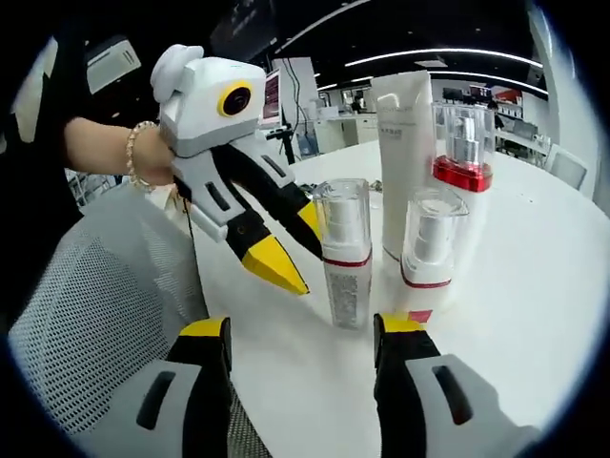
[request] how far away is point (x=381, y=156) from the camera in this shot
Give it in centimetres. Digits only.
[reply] 14.9
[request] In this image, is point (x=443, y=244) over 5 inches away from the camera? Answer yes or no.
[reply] no
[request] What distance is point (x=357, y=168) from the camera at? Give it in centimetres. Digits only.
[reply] 52.3
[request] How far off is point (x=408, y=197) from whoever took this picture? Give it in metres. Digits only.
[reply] 0.135
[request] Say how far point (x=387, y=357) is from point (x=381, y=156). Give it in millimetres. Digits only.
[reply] 144
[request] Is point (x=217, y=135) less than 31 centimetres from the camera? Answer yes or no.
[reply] yes
